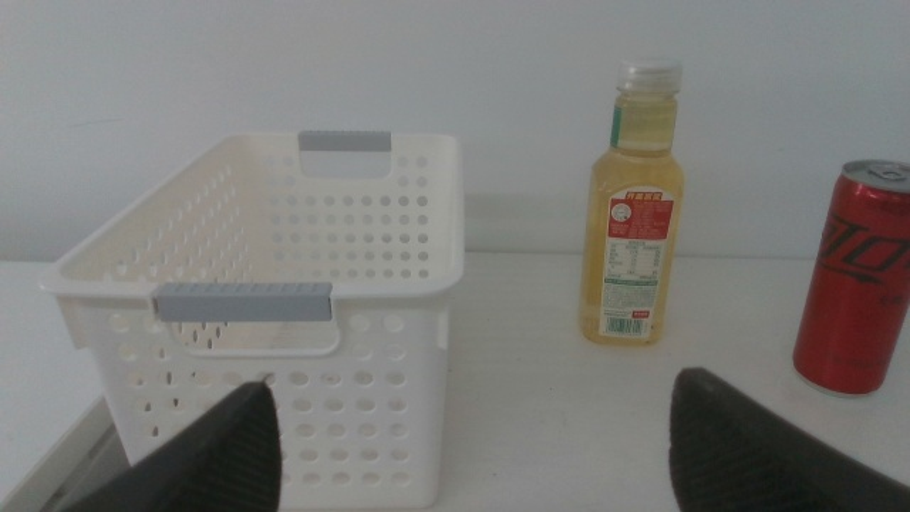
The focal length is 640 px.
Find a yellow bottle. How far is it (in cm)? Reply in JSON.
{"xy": [634, 214], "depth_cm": 44.0}
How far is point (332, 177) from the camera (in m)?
0.514
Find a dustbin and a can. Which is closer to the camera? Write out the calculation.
Dustbin: at (377, 356), depth ≈ 28.3 cm
Can: at (859, 278), depth ≈ 39.4 cm
Comparison: 28.3 < 39.4
Closer: dustbin
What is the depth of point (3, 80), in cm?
59.6
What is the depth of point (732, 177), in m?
0.620
